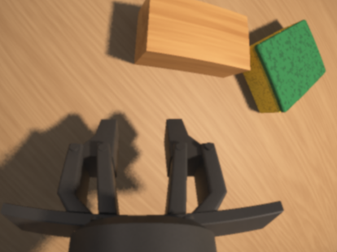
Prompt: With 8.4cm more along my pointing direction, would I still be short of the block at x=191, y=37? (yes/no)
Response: No.

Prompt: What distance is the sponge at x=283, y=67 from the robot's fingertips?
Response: Estimated at 13.8cm.

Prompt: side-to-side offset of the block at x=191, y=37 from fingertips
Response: Approximately 3.4cm to the right.

